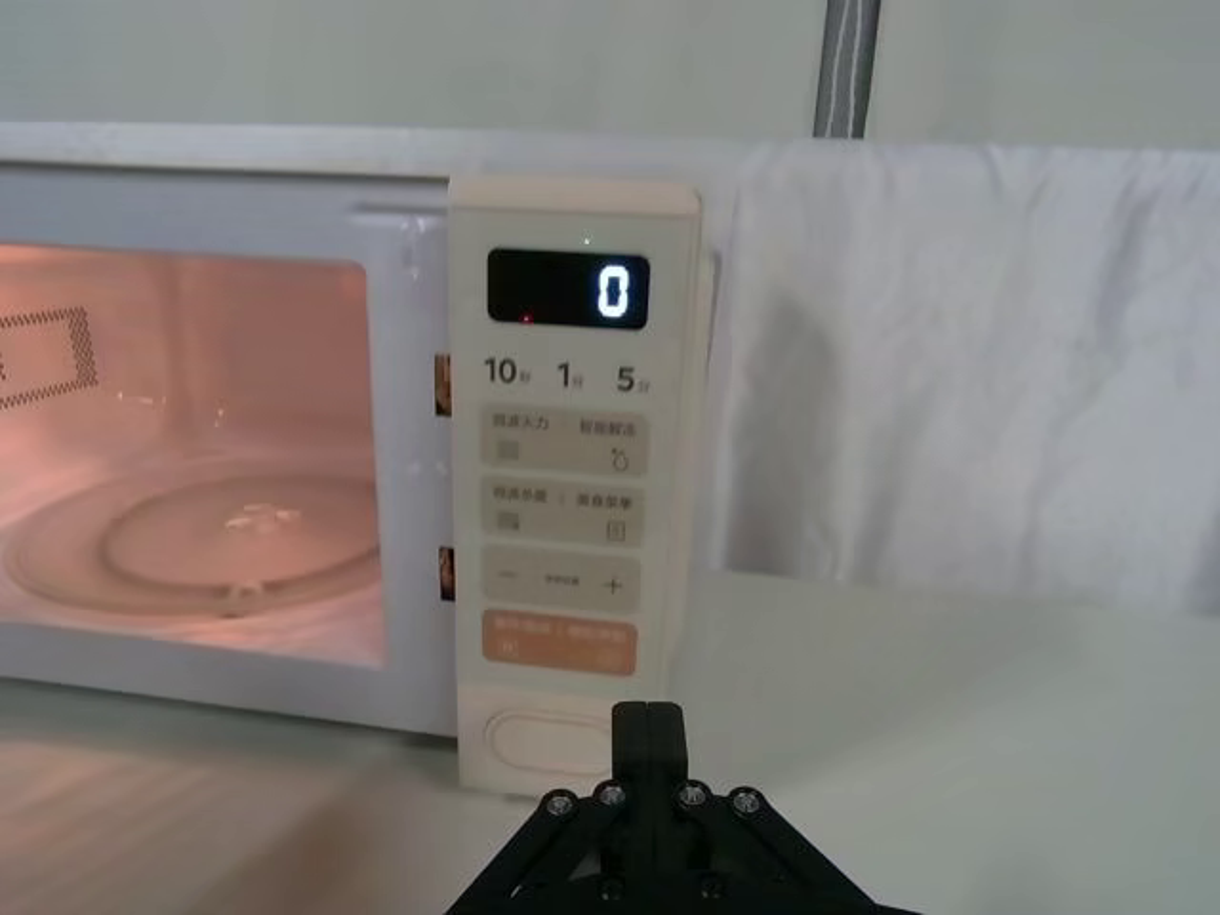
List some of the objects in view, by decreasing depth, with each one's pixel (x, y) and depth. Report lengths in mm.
- white curtain: [935, 368], 553 mm
- white microwave oven: [227, 462], 549 mm
- glass turntable plate: [212, 538], 432 mm

